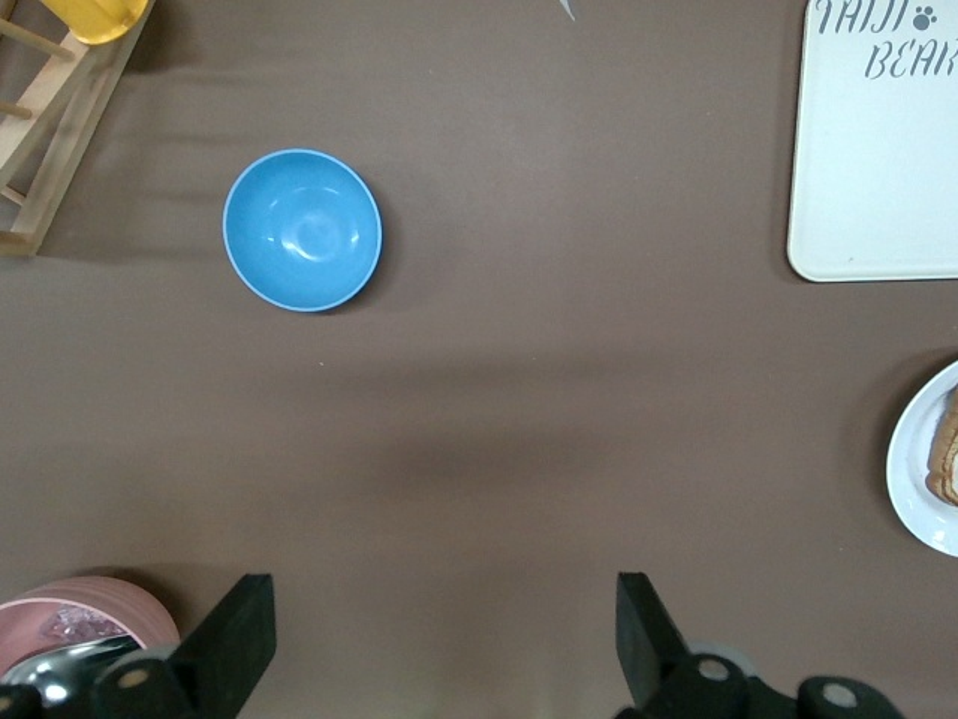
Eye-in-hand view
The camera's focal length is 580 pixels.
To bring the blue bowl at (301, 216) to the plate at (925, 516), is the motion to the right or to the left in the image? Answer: right
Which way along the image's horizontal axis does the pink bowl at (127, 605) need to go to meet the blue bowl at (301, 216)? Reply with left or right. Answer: right
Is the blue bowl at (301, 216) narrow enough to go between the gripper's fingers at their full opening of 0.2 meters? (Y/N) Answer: Y
